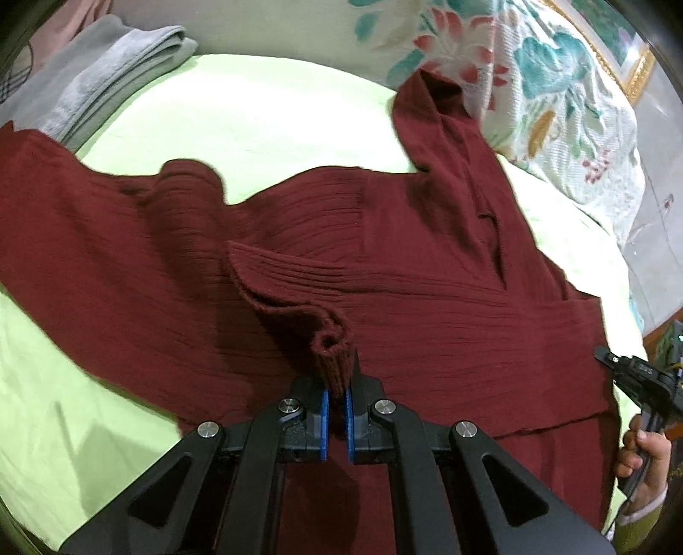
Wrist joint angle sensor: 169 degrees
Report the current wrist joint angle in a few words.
169 degrees
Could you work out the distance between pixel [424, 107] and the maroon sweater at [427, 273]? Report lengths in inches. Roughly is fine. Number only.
10
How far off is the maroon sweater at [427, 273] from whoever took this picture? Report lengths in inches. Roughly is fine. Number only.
7
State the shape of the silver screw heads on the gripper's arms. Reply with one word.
Round
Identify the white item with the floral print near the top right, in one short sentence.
It looks like a pillow or cushion with a flower pattern.
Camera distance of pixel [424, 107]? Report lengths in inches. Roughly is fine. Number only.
11
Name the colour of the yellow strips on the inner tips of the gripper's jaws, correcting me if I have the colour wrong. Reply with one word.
Blue
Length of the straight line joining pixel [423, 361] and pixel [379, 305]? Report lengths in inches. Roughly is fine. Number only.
2
